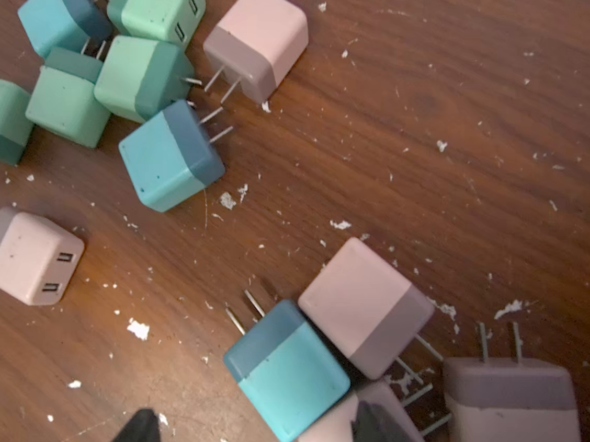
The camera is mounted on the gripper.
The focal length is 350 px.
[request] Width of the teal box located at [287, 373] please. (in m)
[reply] 0.042 m
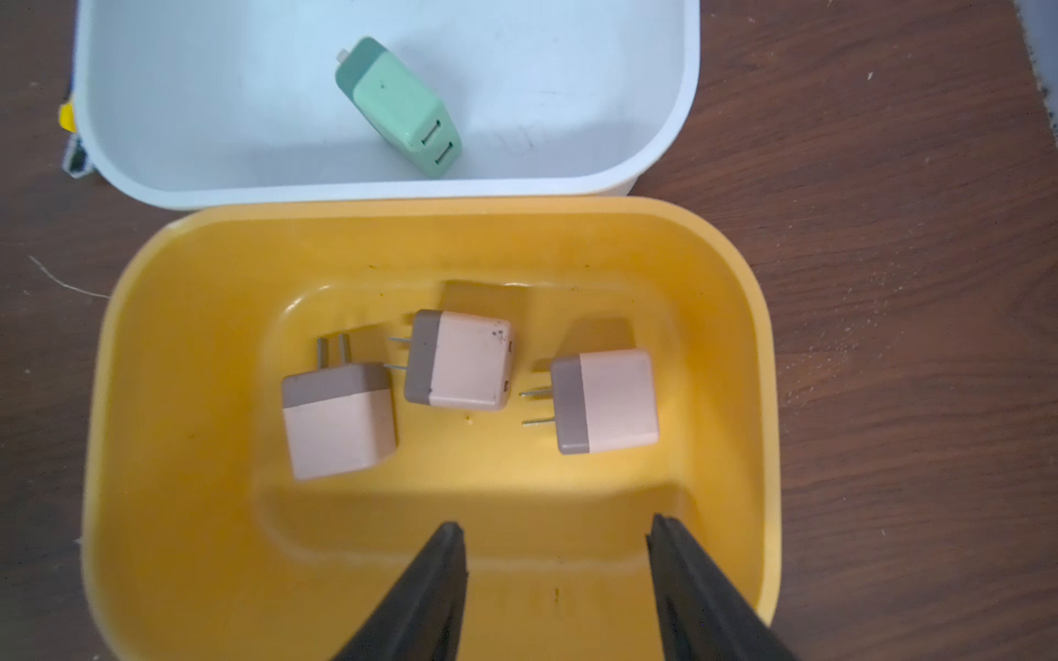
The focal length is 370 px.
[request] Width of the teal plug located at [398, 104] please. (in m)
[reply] 0.029 m
